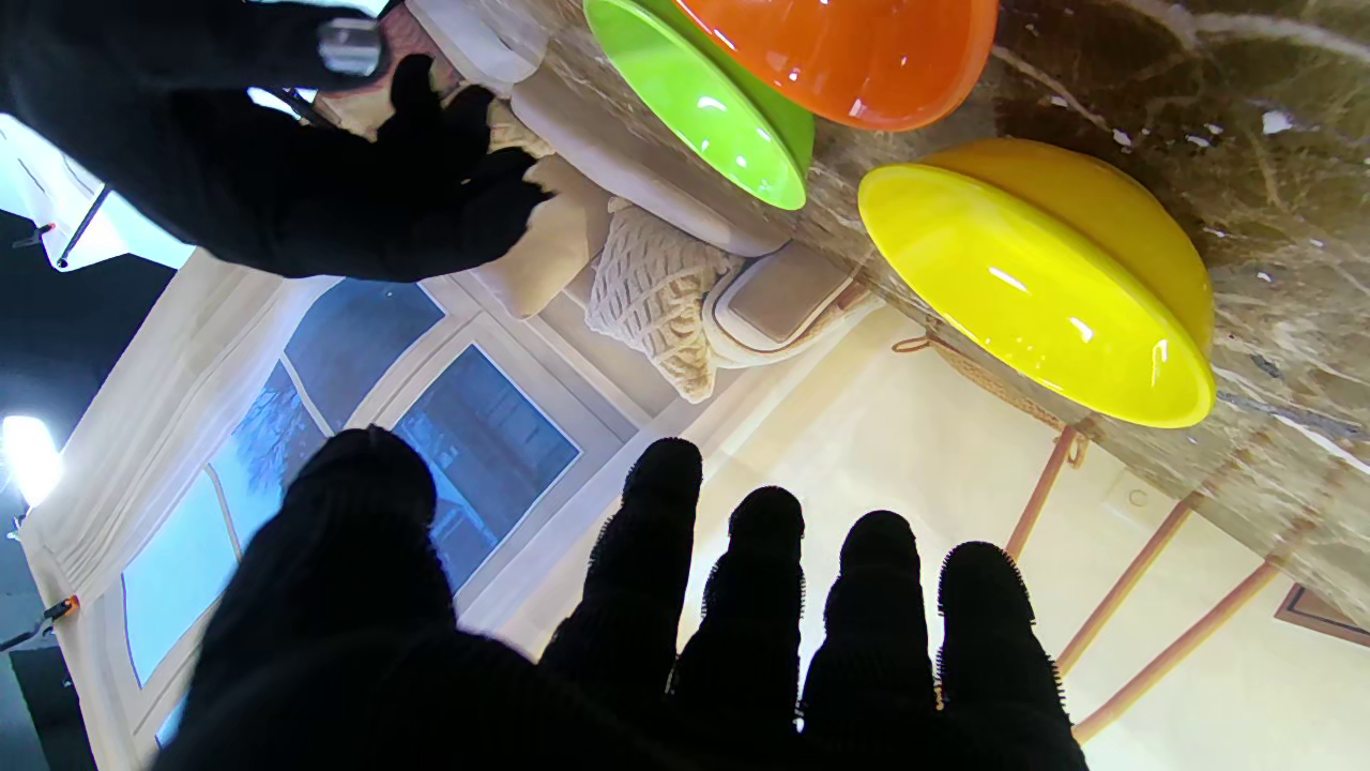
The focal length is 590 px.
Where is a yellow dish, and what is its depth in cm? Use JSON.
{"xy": [1067, 287], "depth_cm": 24.5}
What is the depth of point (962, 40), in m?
0.13
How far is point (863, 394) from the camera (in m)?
0.55
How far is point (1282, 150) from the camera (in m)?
0.15
